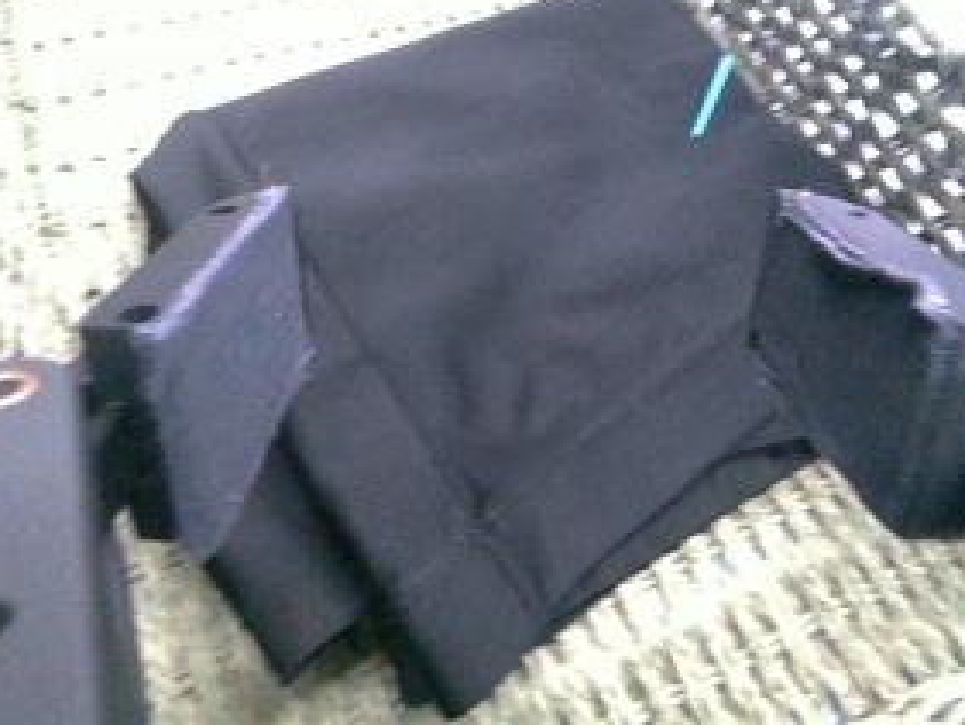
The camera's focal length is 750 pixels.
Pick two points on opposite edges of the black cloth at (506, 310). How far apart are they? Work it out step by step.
Actual size ~ 17.1 cm
Opposite edges: (421, 43), (596, 593)
Size in pixels = sqrt((596 - 421)**2 + (593 - 43)**2) = 577 px
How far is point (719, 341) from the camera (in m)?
0.21
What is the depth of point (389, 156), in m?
0.21
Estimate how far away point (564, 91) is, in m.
0.24
